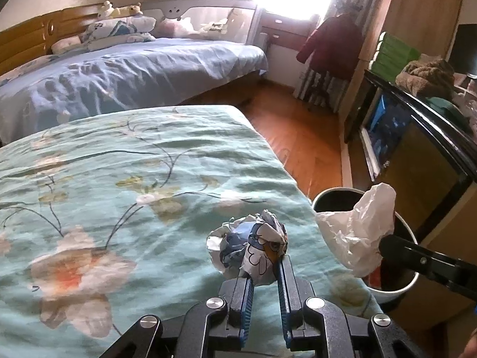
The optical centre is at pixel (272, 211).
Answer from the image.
Operator: Estimate where the cartoon-printed wrapper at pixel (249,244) is relative to the camera in 3D, returning x, y, z in cm with axes x right, y down, z forward.
Robot: -0.7, 1.9, 10.9
